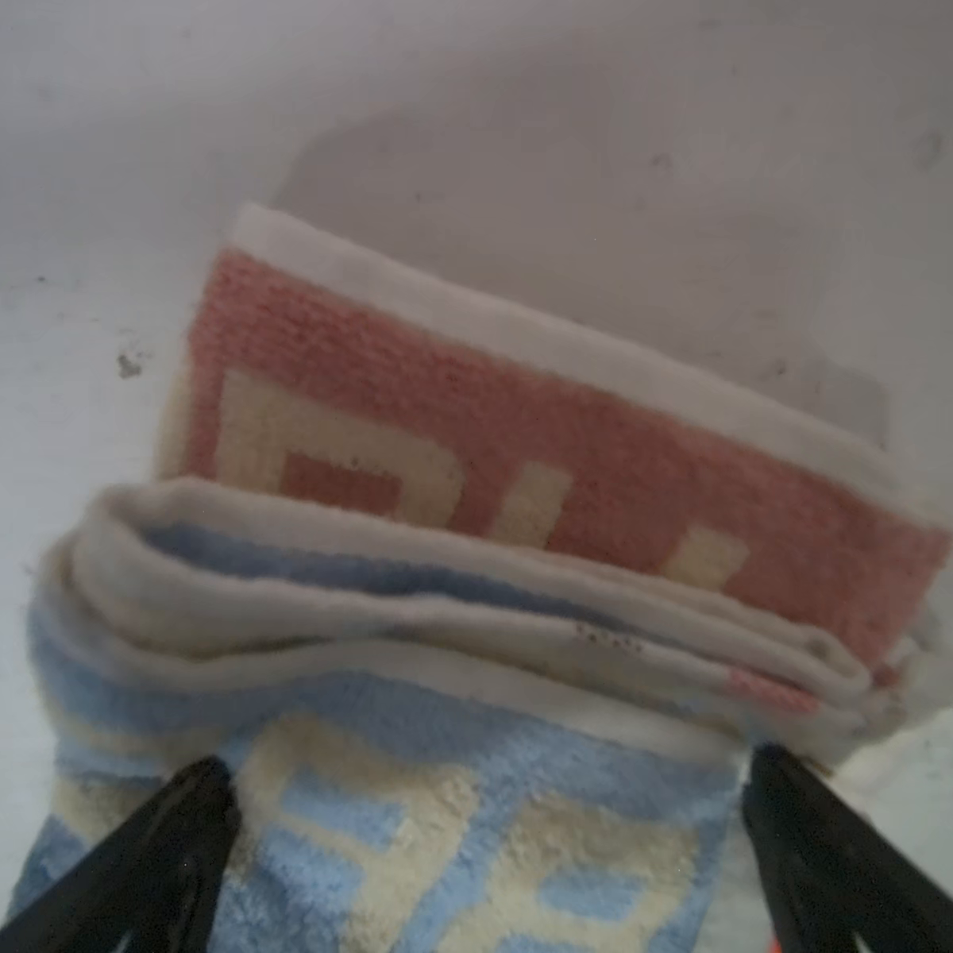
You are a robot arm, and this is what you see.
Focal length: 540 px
I need the distance from the fingertips to the towel at (476, 805). I need it in inches. Reply in plain English.
The fingertips are 0.5in from the towel at (476, 805).
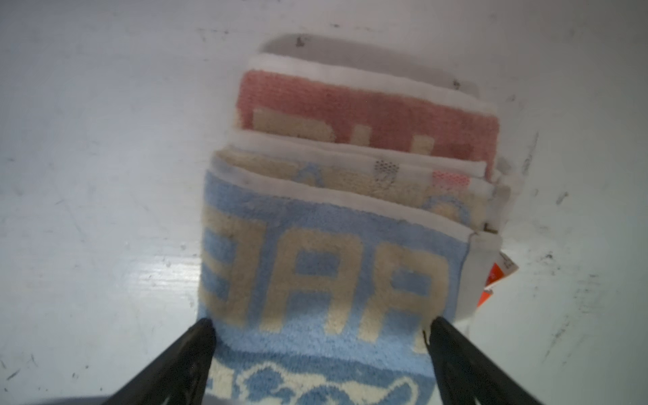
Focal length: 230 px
I need the distance from the fingertips to the towel at (300, 99). I need it in inches. Reply in plain English.
The fingertips are 3.5in from the towel at (300, 99).
